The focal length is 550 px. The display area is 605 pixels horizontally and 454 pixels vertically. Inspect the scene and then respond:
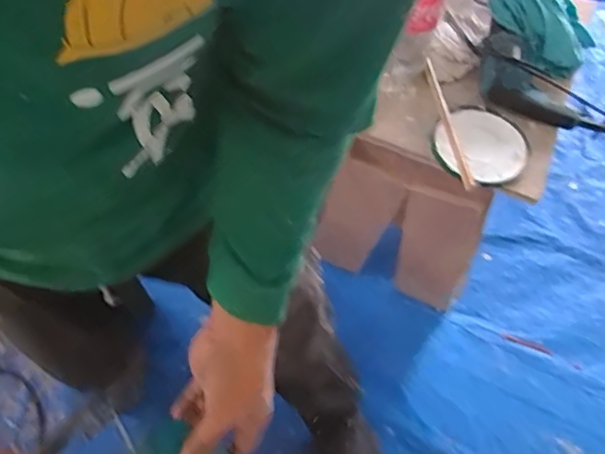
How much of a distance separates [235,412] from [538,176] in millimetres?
719

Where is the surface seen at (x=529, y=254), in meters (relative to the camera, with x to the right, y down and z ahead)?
(0.622, 0.071, 1.494)

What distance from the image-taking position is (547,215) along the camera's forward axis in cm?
153.9

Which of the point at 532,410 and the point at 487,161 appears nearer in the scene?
the point at 487,161

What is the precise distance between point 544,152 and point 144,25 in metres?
0.907

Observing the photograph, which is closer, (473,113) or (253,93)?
(253,93)

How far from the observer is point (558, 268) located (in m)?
1.469

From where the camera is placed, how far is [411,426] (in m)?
1.235

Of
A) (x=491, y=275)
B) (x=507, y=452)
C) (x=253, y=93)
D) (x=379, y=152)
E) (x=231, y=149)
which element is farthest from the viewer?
(x=491, y=275)

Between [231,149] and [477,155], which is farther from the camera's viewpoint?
[477,155]

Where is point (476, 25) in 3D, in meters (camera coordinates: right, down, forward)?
(0.366, -0.424, 1.121)

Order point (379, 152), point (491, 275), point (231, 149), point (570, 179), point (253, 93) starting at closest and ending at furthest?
point (253, 93) < point (231, 149) < point (379, 152) < point (491, 275) < point (570, 179)

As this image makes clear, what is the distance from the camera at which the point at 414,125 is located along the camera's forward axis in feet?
3.256

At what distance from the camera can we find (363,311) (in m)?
1.324

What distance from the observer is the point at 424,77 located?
105.1cm

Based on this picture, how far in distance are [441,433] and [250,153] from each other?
1.019m

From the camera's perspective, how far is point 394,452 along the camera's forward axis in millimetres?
1196

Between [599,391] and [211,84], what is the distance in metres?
1.254

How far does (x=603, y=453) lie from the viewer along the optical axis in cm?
120.3

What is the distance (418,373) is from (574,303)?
0.472 metres

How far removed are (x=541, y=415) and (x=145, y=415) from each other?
0.876m

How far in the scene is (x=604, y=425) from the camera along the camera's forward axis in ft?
4.055

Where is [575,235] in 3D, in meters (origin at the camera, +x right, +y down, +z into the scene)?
(0.753, 0.021, 1.503)
